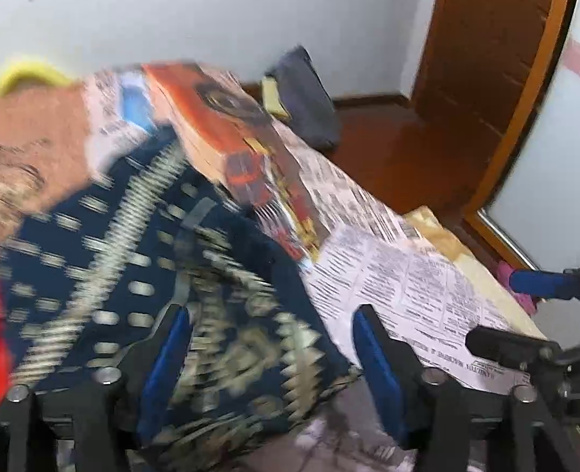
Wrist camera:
Input: What's the depth of the point at <459, 123> in this frame?
Output: About 1.702 meters.
Input: Need depth of the point at <406, 371> from the camera.
Output: About 0.084 meters.
Input: depth of the point at <244, 80> relative to the point at <160, 82>, how much more
Output: About 0.872 meters.
Input: Check if the point at <104, 208> is closer to camera than the point at <428, 103>. True or false?
Output: True.
Input: Looking at this photo, what's the depth of the point at <151, 360>?
Output: About 0.081 meters.
